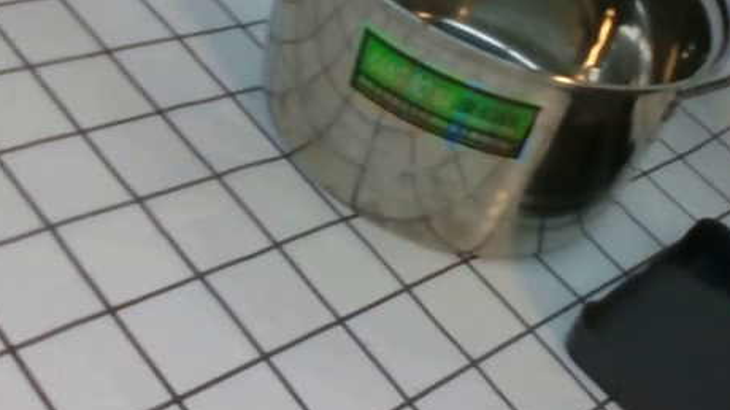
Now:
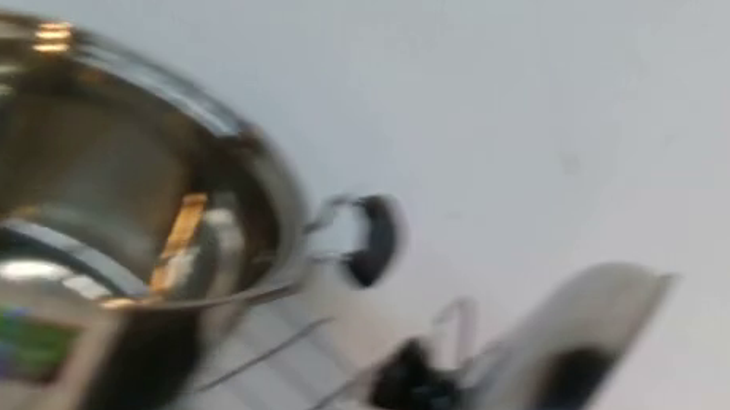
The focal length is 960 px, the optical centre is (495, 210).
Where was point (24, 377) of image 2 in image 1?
[488, 150]
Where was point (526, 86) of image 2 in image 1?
out of view
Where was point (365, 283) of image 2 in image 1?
out of view
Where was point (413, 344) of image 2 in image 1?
out of view
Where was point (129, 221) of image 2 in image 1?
[554, 21]
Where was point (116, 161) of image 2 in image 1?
out of view
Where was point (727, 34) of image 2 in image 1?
out of view
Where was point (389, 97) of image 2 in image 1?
out of view
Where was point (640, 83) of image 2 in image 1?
out of view
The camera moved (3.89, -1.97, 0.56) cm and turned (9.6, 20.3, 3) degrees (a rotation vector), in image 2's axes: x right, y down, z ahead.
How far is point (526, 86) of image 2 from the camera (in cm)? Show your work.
Same point in image 1: out of view, so can't triangulate
Depth ≈ 59.1 cm
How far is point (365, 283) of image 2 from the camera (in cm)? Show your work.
Same point in image 1: out of view, so can't triangulate
Depth ≈ 45.5 cm
